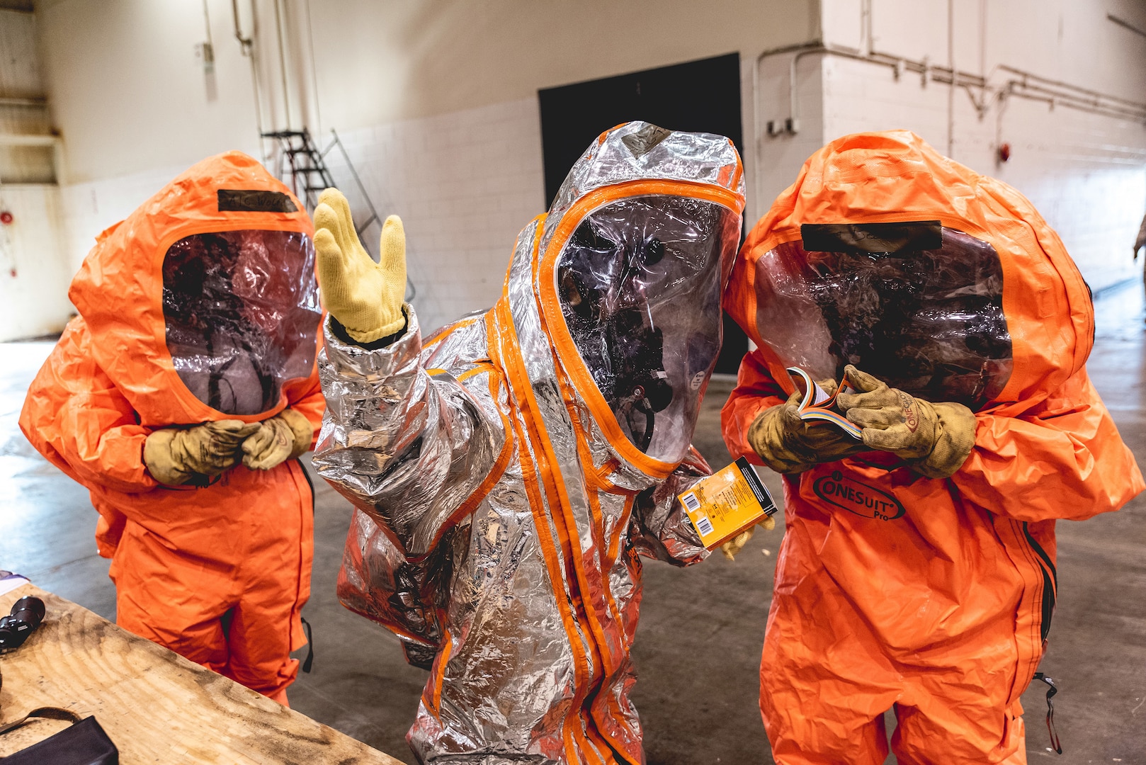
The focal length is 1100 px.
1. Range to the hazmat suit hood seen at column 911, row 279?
6.9 feet.
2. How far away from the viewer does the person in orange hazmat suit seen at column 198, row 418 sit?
8.4 feet.
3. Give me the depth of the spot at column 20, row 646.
7.5 feet.
